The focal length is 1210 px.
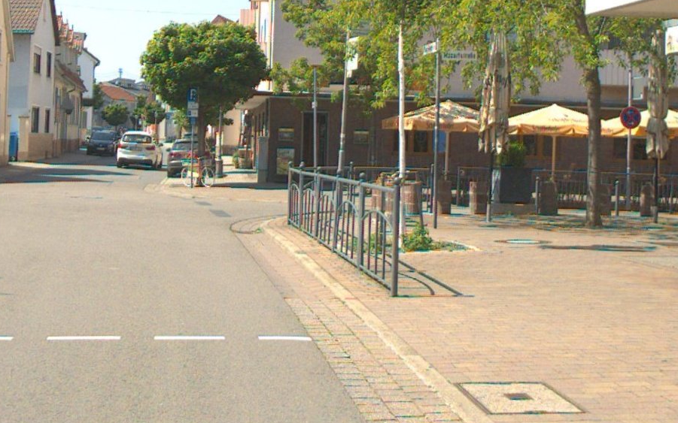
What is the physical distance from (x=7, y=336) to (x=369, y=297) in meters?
3.60

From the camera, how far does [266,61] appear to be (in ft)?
136

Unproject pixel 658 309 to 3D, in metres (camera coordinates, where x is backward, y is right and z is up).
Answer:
(-10.40, 2.61, -0.76)

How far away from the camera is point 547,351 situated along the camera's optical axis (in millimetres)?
8429

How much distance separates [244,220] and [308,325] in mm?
13439

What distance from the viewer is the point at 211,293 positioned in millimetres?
11348

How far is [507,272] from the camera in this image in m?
13.0

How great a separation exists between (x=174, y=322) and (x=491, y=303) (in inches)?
112

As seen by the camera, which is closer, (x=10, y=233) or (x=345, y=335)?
(x=345, y=335)

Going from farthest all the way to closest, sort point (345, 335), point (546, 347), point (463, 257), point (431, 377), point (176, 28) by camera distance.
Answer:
point (176, 28)
point (463, 257)
point (345, 335)
point (546, 347)
point (431, 377)

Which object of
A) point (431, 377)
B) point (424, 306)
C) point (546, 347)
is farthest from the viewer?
point (424, 306)

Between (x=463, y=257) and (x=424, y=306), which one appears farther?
(x=463, y=257)

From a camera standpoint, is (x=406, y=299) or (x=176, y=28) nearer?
(x=406, y=299)

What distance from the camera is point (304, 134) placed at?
44542 mm

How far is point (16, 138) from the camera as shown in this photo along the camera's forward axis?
55.6m

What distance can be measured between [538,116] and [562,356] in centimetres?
2714

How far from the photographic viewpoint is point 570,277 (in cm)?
1250

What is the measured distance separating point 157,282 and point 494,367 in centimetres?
523

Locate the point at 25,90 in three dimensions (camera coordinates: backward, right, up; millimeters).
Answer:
(-56162, -14818, 5402)

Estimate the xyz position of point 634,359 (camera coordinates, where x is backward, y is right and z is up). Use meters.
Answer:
(-8.12, 1.89, -0.90)

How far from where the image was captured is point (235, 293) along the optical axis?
1140cm

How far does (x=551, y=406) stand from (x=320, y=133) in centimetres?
3522

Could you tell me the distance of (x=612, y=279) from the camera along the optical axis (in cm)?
1248
